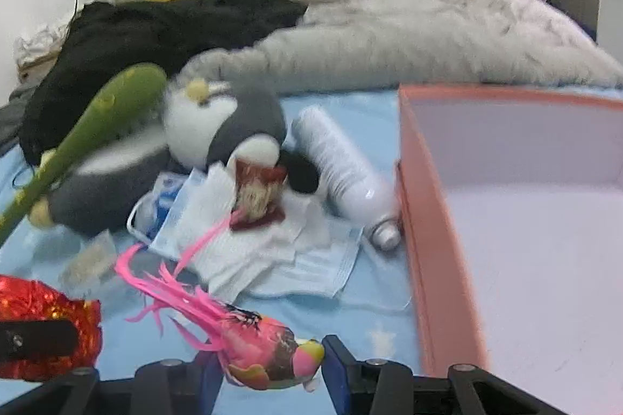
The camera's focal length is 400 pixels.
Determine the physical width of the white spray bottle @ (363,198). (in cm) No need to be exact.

5 cm

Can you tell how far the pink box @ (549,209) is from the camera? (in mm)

354 mm

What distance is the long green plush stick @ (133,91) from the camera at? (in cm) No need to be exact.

39 cm

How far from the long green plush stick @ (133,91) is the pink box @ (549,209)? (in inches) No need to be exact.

18 in

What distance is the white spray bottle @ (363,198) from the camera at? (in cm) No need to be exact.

35 cm

